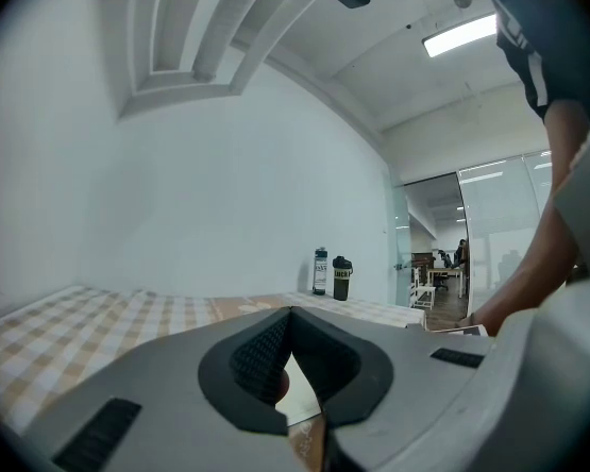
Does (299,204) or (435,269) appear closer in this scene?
(299,204)

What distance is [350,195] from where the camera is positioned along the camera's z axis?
1.349 metres

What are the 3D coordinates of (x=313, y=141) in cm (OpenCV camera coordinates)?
(14.1, -72.0, 110.7)

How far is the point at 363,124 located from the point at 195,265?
117.68 inches

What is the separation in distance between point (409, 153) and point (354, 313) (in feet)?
10.106

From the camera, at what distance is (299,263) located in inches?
36.61

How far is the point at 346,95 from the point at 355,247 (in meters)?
2.352

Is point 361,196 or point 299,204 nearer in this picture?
point 299,204

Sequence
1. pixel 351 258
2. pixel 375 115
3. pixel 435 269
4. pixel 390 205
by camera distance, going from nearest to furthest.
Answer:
pixel 351 258, pixel 390 205, pixel 375 115, pixel 435 269

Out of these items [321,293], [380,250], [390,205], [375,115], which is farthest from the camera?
[375,115]

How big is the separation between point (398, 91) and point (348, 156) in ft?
6.314

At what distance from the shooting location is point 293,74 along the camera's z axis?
4.281ft

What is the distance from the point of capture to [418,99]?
174.1cm

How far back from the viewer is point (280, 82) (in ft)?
3.152

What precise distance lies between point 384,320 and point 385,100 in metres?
3.214

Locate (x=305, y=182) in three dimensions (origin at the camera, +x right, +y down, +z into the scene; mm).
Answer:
(70, -353, 1016)

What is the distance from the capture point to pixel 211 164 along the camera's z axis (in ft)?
2.154

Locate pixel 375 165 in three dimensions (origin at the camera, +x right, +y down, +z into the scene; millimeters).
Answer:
(1067, -916, 1860)

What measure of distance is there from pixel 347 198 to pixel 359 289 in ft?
2.642

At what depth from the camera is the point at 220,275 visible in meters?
0.658

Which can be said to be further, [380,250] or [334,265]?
[380,250]

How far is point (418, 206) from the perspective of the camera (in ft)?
11.602

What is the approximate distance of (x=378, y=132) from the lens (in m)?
2.556
